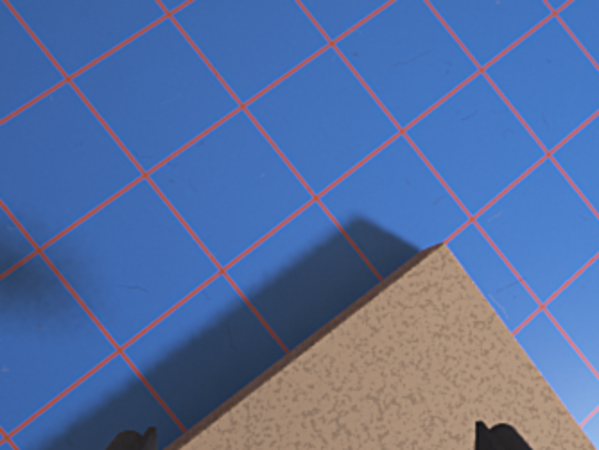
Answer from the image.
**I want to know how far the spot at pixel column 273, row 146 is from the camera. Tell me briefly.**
229 millimeters.

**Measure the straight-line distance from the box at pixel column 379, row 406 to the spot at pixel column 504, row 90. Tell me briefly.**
They're about 147 millimeters apart.

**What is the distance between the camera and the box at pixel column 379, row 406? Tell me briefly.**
Looks like 192 millimeters.

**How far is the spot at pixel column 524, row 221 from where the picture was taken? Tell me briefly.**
Its depth is about 237 millimeters.

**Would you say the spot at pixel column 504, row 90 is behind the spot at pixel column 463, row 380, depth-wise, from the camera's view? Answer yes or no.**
yes

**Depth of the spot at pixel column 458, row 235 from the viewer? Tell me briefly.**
That's 232 millimeters.

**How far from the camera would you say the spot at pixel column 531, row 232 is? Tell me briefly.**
About 236 millimeters from the camera.

